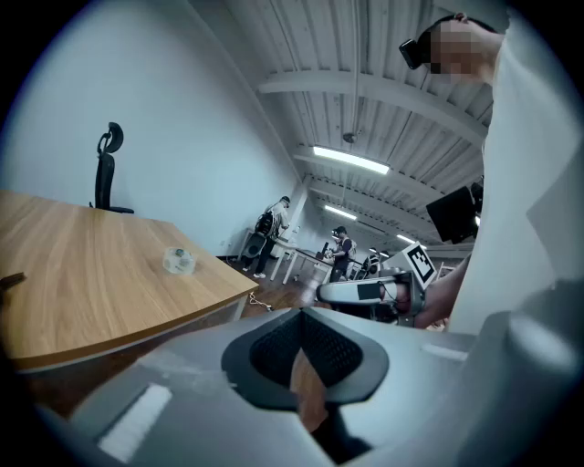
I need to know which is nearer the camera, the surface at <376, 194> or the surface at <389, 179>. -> the surface at <389, 179>
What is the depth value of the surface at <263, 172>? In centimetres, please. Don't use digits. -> two hundred fifty-one centimetres
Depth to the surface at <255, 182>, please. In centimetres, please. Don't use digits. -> two hundred forty-five centimetres
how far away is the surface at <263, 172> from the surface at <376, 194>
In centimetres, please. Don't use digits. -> two hundred ninety-nine centimetres
